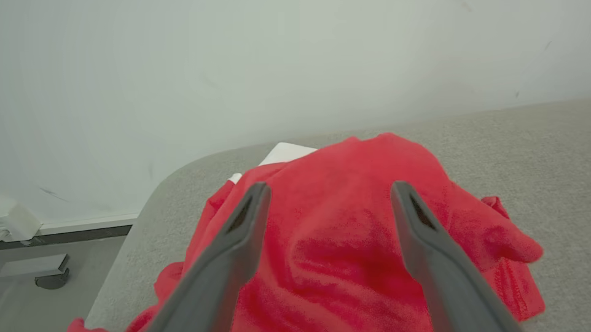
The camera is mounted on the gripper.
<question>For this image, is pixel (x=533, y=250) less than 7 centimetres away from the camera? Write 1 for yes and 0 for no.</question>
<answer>0</answer>
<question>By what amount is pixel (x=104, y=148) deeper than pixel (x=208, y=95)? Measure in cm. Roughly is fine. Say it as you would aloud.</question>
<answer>ten centimetres</answer>
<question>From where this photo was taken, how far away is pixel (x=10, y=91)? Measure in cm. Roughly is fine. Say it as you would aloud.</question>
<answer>fifty-six centimetres</answer>
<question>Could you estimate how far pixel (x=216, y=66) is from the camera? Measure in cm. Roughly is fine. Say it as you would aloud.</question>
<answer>fifty centimetres</answer>
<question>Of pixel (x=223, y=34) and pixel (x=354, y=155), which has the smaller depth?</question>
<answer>pixel (x=354, y=155)</answer>
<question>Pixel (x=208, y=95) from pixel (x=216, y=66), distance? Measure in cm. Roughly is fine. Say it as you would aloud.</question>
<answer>six centimetres</answer>
